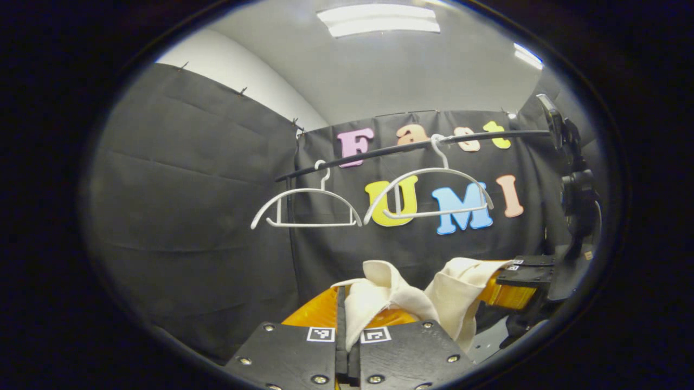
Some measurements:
| estimated depth of the rail at column 412, row 146 (centimeters) | 36.2 |
| estimated depth of the spot at column 432, row 187 (centimeters) | 90.6 |
| estimated depth of the spot at column 354, row 113 (centimeters) | 252.7 |
| estimated depth of the spot at column 262, row 121 (centimeters) | 102.8 |
| estimated depth of the spot at column 338, row 71 (centimeters) | 168.3 |
